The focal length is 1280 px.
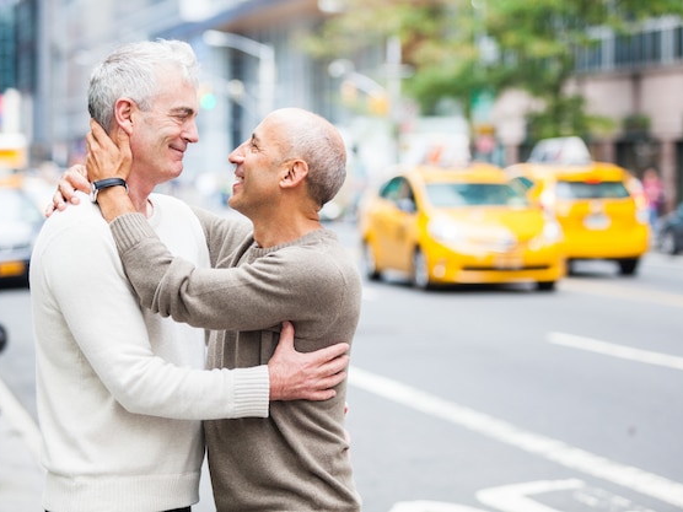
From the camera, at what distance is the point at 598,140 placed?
1671 inches

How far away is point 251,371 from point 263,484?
0.86 ft

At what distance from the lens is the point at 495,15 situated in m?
34.8

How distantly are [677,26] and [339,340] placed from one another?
37.7 metres

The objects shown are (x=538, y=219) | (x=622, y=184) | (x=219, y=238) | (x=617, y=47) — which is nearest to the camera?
(x=219, y=238)

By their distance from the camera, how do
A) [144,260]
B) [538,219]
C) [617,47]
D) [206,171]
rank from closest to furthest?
[144,260], [538,219], [617,47], [206,171]

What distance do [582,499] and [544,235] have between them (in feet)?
35.4

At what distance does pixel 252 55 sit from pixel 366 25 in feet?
120

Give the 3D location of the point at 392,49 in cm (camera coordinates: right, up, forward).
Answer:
(206, 833, 5181)

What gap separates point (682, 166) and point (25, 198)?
79.4 ft

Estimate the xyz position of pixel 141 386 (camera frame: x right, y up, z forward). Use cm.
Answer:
(-42, -27, 268)

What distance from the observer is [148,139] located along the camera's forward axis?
2.87 meters

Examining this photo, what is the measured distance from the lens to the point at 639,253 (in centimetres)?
2032

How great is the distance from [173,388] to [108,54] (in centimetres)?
78

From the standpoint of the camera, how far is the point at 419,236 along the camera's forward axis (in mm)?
17090

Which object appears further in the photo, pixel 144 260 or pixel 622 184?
pixel 622 184

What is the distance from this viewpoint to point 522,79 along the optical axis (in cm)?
3643

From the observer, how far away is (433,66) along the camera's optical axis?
39250 millimetres

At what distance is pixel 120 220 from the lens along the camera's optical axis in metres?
2.78

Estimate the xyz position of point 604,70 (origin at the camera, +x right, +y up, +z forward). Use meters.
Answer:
(8.61, 6.06, 42.00)

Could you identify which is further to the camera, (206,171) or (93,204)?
(206,171)

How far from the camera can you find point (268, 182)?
289 centimetres

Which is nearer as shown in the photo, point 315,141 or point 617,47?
point 315,141
